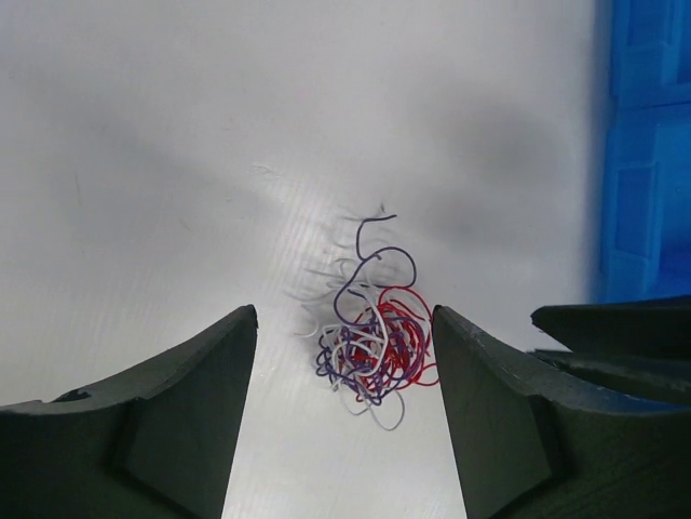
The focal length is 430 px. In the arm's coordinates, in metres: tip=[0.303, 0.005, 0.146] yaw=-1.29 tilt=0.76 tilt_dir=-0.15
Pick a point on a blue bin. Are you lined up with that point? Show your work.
Blue bin: at (646, 197)
Going straight down, the gripper lands at: (267, 252)
Error right in the picture: about 0.276 m
Error up in the picture: about 0.034 m
Picture right, in the arm's axes = (cos(yaw), sin(yaw)) = (cos(-1.29), sin(-1.29)) = (0.277, -0.961)
Picture up, in the arm's axes = (-sin(yaw), cos(yaw)) = (0.961, 0.277)
Move = error right * picture right + error up * picture up = 0.276 * (0.277, -0.961) + 0.034 * (0.961, 0.277) = (0.109, -0.256) m
Goal = tip + move = (0.303, 0.005) + (0.109, -0.256) = (0.412, -0.251) m
Distance to move = sqrt(0.109^2 + (-0.256)^2) = 0.278 m
Lined up (within 0.02 m)? 0.278 >= 0.02, so no
